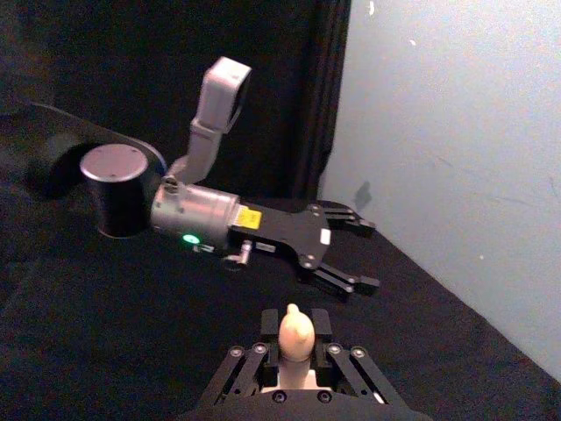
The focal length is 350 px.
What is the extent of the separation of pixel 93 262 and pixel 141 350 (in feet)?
0.624

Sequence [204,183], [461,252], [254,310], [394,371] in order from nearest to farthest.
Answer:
1. [394,371]
2. [254,310]
3. [461,252]
4. [204,183]

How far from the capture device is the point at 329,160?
97.9cm

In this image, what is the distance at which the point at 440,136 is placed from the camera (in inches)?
22.82

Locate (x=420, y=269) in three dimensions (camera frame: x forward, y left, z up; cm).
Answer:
(59.3, -24.4, -10.2)

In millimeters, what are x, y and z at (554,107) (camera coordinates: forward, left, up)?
(408, -329, 123)

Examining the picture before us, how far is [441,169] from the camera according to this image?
57.9cm

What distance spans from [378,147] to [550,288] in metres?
0.427

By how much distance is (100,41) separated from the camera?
74.5 cm

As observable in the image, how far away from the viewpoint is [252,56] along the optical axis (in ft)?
2.802

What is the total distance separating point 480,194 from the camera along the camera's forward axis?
50.3 cm

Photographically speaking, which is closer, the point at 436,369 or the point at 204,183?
the point at 436,369

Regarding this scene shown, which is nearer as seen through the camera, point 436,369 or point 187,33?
point 436,369

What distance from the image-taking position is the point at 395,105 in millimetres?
697

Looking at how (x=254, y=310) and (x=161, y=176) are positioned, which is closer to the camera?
(x=161, y=176)

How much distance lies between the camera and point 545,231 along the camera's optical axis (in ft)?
1.360

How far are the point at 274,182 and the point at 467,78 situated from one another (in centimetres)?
57.3

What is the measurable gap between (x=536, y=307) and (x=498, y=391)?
0.126 metres

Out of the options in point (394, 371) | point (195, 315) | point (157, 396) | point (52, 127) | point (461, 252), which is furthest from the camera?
point (461, 252)

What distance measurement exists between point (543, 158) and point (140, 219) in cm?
47.6

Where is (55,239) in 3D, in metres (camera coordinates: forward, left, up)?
(0.523, 0.341, -0.043)

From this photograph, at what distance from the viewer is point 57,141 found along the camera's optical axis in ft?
1.106

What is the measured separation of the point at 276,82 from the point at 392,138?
356 millimetres
